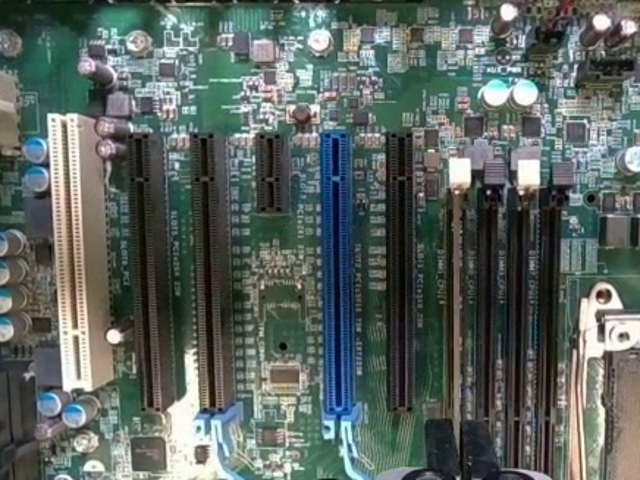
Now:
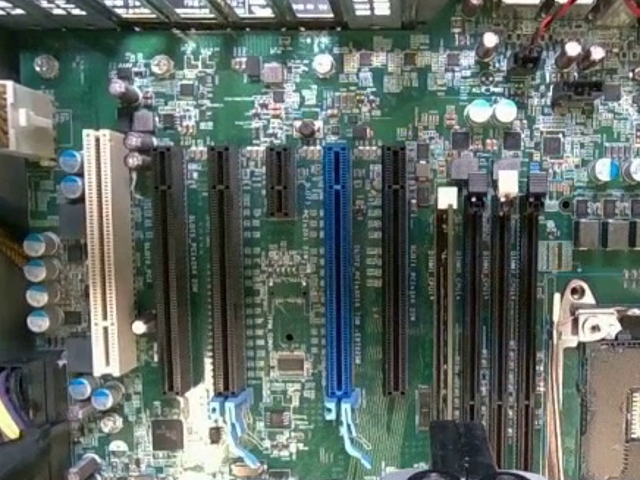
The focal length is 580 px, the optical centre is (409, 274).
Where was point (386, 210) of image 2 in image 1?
[391, 204]
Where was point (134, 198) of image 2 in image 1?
[108, 192]
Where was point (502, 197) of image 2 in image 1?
[521, 190]
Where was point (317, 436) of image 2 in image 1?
[314, 455]
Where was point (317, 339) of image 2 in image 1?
[314, 348]
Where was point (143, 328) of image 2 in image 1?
[118, 336]
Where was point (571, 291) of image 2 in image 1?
[597, 295]
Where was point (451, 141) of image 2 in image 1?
[463, 127]
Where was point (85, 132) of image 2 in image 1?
[50, 117]
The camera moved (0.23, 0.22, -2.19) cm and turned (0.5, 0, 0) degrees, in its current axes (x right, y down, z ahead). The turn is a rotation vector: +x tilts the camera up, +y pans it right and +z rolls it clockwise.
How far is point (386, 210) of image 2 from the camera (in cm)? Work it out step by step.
In image 1: (391, 204)
Lens distortion: small
With the camera's turn undone = (391, 204) rotated by (-0.5, 0, 0) degrees = (391, 209)
Parallax in x = 391 - 386 = 5 px, too small to triangulate
Depth ~ 20.8 cm
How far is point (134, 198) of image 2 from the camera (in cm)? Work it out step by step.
In image 1: (108, 192)
Lens distortion: small
With the camera's turn undone = (108, 192) rotated by (-0.5, 0, 0) degrees = (108, 197)
Parallax in x = 108 - 134 = -26 px
Pixels from centre = 108 - 409 = -301 px
Depth = (focal length * move right - pixels from centre * move ahead) / parallax = (580 * 0.23 - (-301) * (-2.19)) / (-26) = (133.4 - 659.19) / (-26) = -525.79 / (-26) = 20.2 cm
